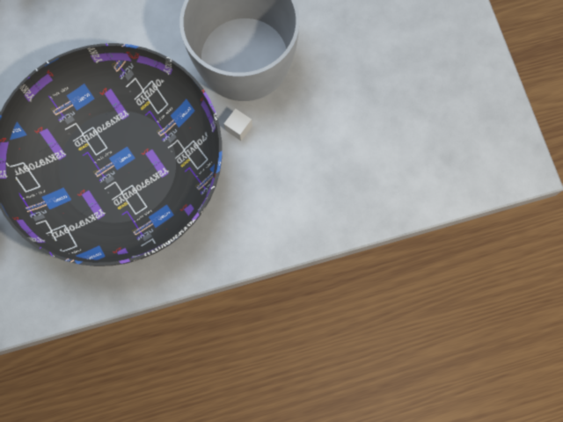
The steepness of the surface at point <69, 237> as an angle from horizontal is 36°.
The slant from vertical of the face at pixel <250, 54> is 90°.
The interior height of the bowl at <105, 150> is 5 centimeters.
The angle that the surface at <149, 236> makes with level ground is 34°.
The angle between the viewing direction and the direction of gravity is 13°.
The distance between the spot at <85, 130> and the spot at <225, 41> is 19 centimeters.
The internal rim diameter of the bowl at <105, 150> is 23 centimeters.
